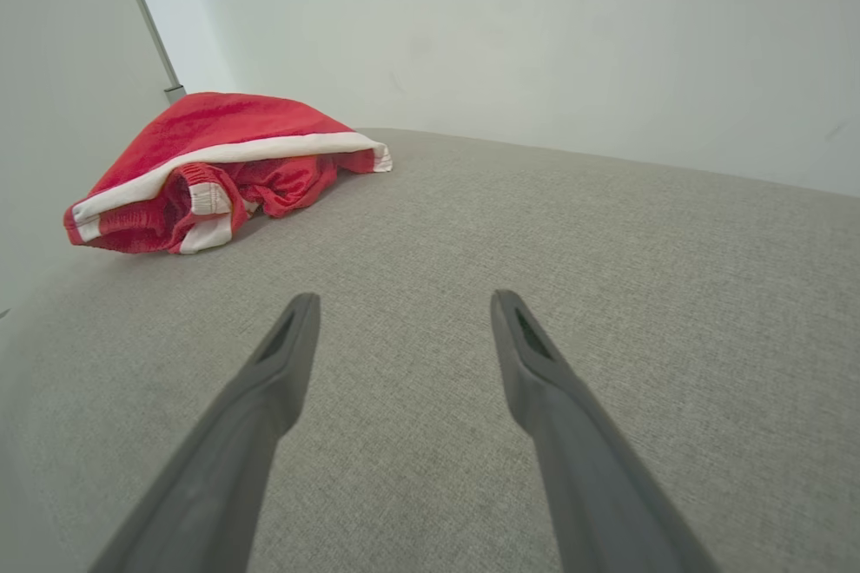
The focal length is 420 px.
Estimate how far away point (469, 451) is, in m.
0.178
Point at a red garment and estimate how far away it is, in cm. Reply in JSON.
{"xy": [236, 153], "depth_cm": 34.0}
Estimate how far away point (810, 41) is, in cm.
37.7
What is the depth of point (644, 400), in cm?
17.8
